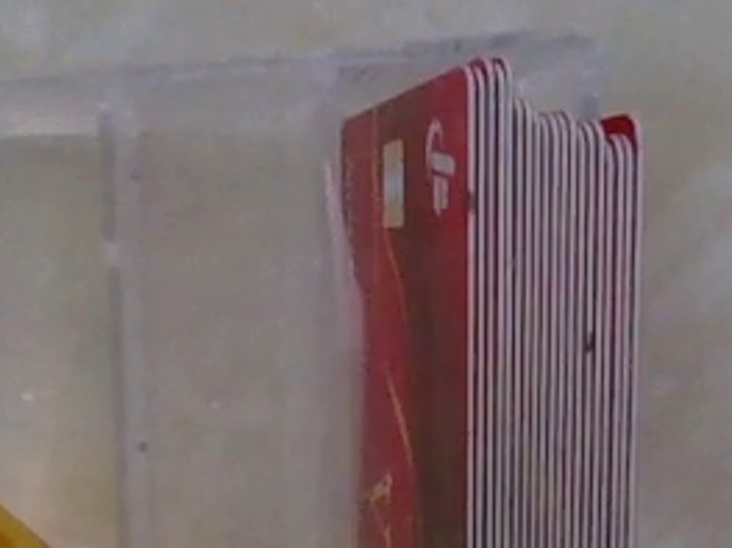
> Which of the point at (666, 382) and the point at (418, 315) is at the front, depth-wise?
the point at (418, 315)
